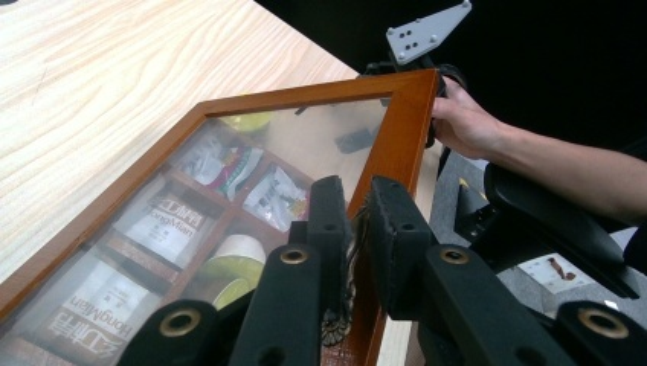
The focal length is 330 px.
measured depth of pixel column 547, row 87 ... 37.0 in.
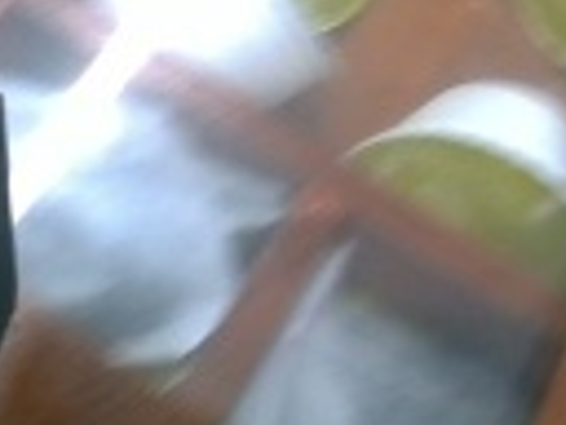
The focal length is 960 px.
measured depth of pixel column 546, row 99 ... 7.0 in.
